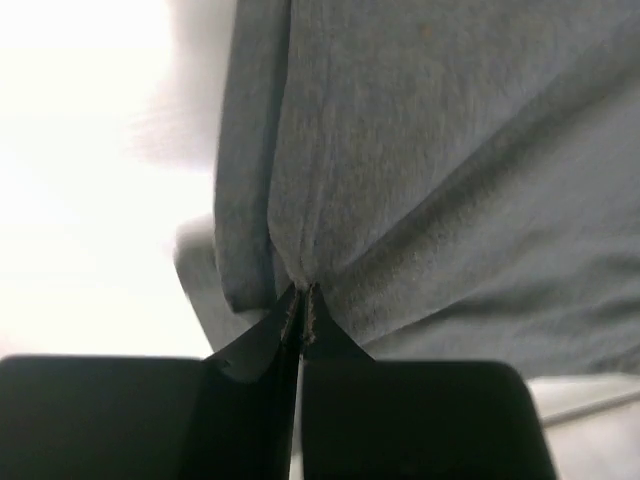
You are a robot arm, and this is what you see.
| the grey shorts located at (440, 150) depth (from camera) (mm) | 147 |
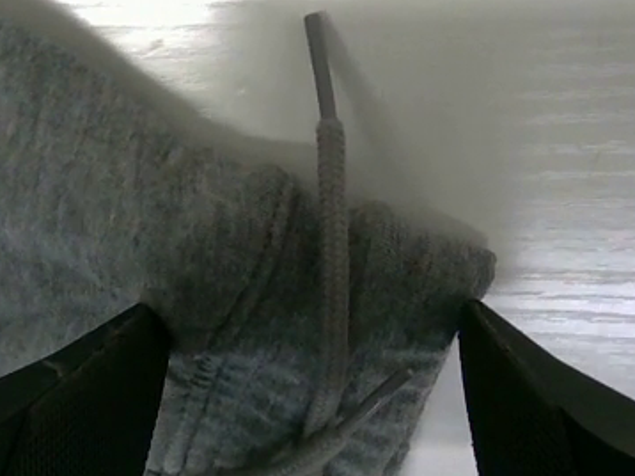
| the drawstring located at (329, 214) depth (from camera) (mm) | 141 |
